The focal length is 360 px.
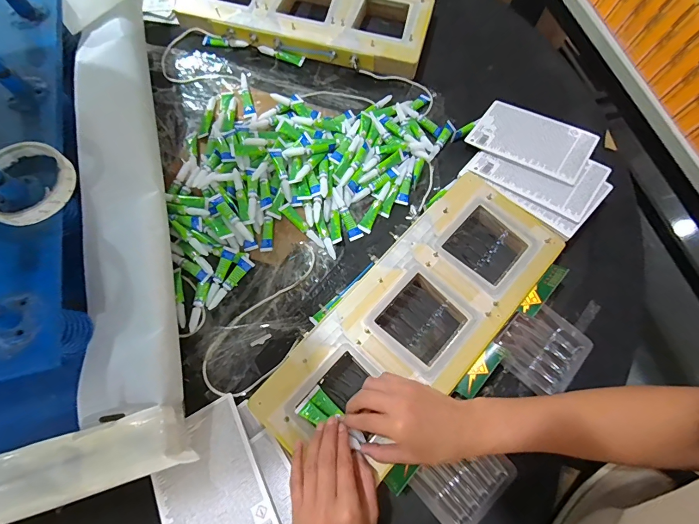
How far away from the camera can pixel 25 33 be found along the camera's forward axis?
0.461 metres

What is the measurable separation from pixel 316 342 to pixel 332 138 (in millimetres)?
309

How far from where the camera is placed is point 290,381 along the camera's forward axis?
16.86 inches

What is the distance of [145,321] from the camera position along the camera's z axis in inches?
16.07

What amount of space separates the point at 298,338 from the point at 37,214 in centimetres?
30.4

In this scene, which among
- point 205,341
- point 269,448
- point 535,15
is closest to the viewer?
point 269,448

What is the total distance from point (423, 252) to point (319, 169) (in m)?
0.197

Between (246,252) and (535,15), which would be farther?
(535,15)

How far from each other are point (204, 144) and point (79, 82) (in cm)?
16.1

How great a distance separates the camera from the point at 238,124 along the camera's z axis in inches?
22.56

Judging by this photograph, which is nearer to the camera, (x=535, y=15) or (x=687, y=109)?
(x=687, y=109)

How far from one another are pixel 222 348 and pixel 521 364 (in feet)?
1.257

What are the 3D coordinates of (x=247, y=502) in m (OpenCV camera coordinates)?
(-0.110, 0.259, 0.395)

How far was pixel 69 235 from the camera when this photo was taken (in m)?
0.413

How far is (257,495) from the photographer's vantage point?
0.396 m

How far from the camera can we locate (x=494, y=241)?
0.495 meters

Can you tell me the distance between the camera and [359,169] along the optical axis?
1.749ft

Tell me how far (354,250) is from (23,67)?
0.452m

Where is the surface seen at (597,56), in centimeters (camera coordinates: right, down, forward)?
(47.9, -39.7, 69.3)

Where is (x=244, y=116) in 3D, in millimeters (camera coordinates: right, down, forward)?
(-168, -233, 584)

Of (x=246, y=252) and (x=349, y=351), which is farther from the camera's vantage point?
(x=246, y=252)

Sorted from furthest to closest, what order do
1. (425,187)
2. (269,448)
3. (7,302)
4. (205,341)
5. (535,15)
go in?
1. (535,15)
2. (425,187)
3. (205,341)
4. (269,448)
5. (7,302)

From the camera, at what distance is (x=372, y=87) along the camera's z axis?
2.039 feet
